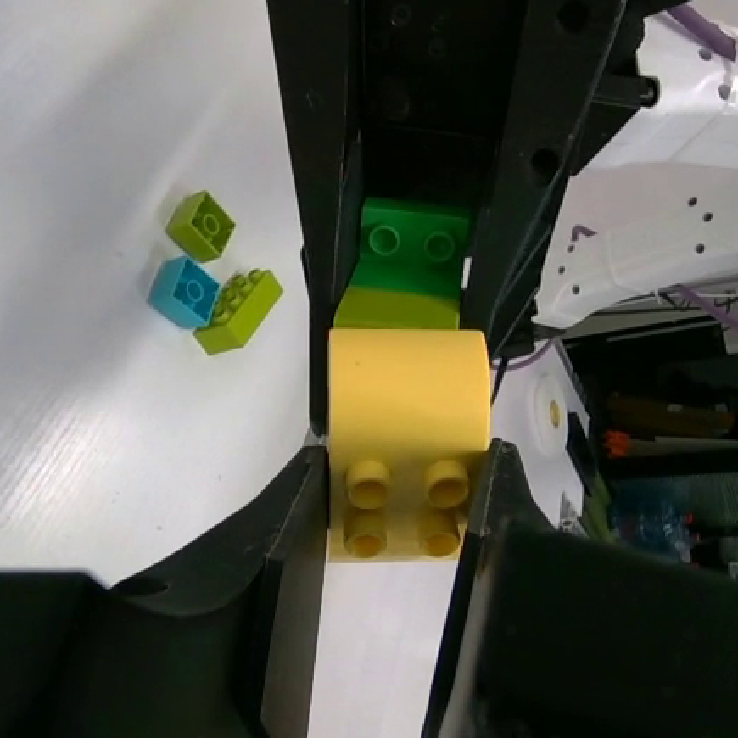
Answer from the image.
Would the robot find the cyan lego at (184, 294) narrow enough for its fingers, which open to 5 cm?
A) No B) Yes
B)

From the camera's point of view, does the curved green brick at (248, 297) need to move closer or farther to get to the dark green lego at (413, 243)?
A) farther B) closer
B)

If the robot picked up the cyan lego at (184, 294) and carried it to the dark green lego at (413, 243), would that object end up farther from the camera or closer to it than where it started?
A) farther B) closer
B)

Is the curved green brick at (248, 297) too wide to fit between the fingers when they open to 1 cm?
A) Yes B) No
A)

